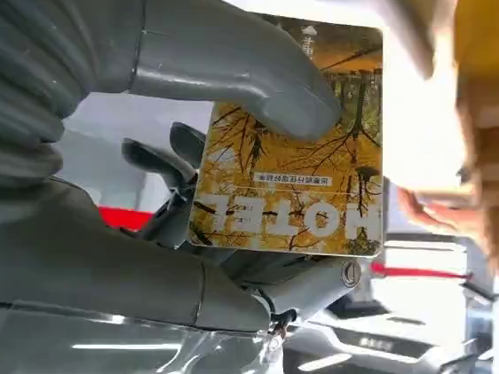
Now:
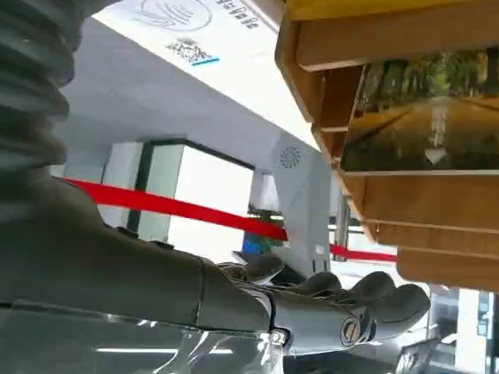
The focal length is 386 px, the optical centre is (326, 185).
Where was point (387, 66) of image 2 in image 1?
out of view
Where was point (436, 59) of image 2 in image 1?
out of view
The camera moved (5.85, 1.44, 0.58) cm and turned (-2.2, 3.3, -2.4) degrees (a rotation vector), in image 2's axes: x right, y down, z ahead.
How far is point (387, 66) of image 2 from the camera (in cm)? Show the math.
Same point in image 1: out of view, so can't triangulate
Estimated depth ≈ 12.4 cm
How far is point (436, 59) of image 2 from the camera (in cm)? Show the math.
Same point in image 1: out of view, so can't triangulate
Estimated depth ≈ 11.6 cm
